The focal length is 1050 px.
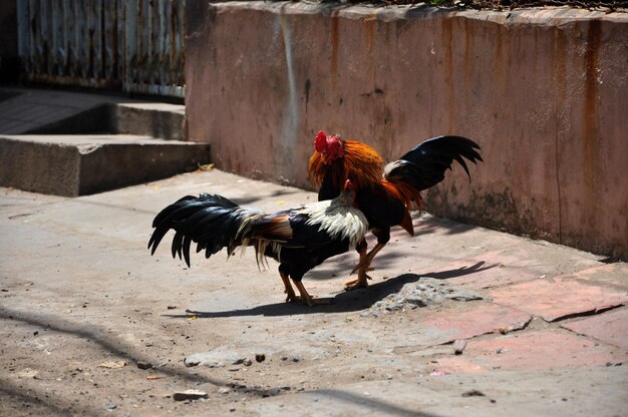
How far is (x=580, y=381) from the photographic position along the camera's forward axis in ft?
15.1

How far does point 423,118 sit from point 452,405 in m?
4.06

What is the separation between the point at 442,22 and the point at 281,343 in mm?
3311

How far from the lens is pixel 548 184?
708 centimetres

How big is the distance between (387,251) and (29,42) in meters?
8.27

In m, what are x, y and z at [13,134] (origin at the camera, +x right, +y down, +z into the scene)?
(-3.29, -0.81, 11.52)

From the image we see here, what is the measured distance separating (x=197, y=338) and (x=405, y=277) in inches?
56.0

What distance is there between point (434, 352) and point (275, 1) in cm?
541

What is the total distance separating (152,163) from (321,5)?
2.58m

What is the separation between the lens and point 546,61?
700 cm

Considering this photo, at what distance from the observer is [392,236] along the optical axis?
791cm

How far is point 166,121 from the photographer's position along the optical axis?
36.9 ft

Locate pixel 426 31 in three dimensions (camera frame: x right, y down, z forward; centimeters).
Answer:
(86, -135, 802)

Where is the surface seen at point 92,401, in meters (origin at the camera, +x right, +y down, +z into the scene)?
(-1.02, 0.89, 4.84)

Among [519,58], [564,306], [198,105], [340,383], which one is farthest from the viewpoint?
[198,105]

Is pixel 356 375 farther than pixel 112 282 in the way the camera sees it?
No

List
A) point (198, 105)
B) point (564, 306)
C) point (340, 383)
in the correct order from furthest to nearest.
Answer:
point (198, 105), point (564, 306), point (340, 383)

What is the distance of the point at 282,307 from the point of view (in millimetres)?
6484

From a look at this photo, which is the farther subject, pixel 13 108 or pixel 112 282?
pixel 13 108

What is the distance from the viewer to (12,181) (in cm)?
1122

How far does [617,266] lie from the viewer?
6.49 m

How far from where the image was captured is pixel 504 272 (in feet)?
21.7

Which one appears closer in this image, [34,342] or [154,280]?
[34,342]
